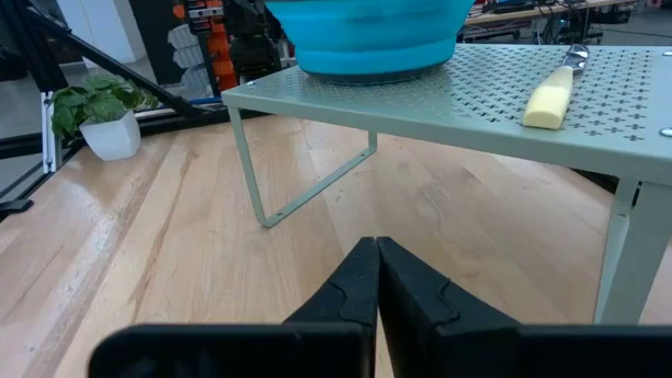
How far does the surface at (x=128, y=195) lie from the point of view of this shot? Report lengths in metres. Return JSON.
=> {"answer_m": 0.497}
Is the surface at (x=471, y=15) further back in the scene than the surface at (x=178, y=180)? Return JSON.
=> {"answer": true}
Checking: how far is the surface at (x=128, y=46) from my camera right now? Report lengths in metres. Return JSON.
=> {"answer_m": 4.589}
